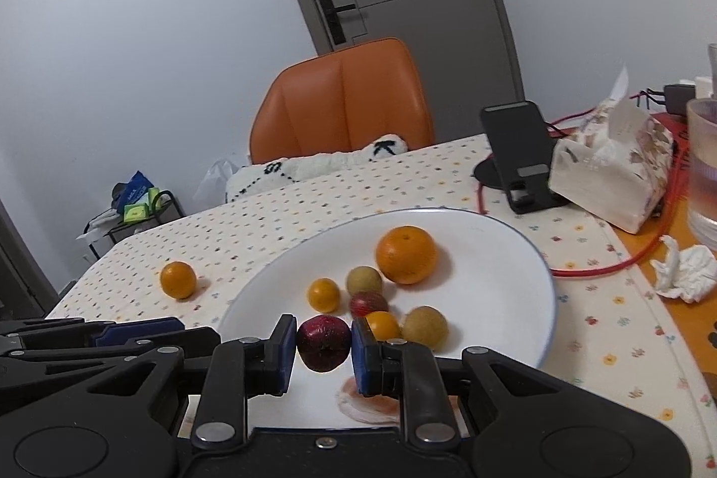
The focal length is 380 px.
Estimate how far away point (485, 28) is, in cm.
138.8
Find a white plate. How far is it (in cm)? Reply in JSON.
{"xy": [489, 284], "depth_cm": 22.0}
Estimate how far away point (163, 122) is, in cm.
177.4
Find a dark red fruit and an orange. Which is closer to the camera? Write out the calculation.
Dark red fruit: pixel (325, 337), depth ≈ 12.4 cm
Orange: pixel (405, 250), depth ≈ 24.6 cm
Depths: 12.4 < 24.6
Closer to the camera: dark red fruit
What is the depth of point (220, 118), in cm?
174.6
